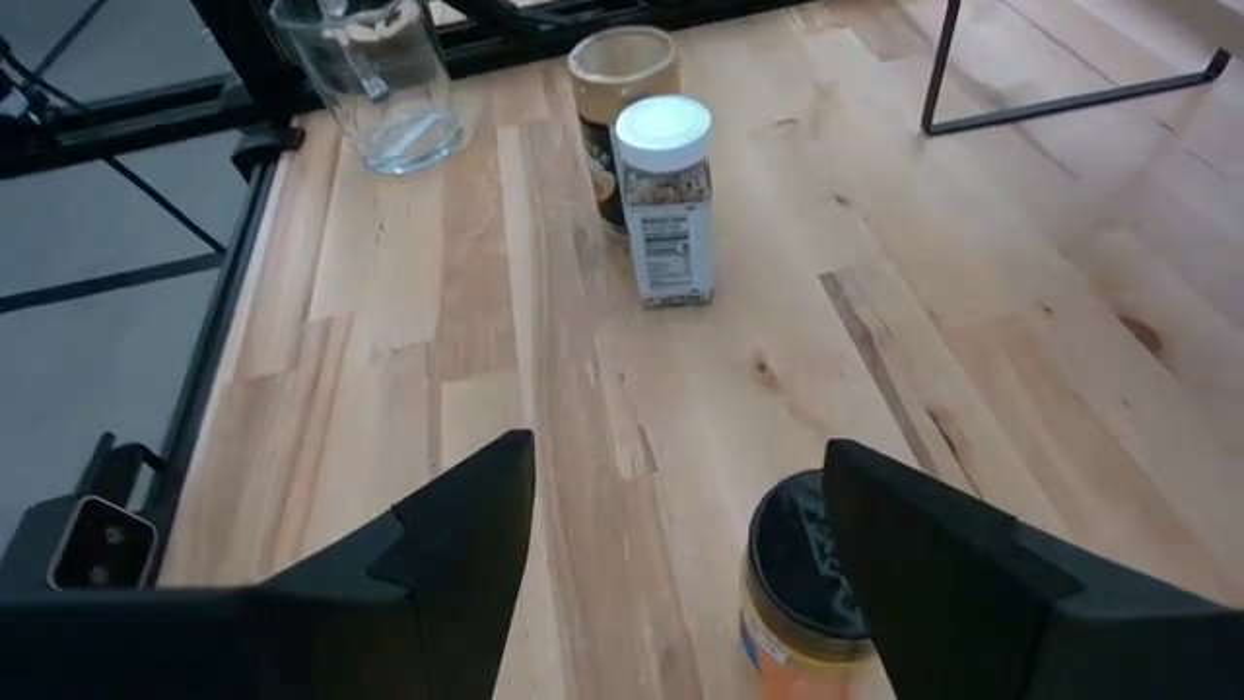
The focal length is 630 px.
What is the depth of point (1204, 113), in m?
0.408
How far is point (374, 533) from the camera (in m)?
0.069
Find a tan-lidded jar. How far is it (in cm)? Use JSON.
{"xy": [624, 61], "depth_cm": 34.2}
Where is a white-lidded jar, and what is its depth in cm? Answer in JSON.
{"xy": [663, 127], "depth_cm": 28.9}
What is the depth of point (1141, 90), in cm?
43.0
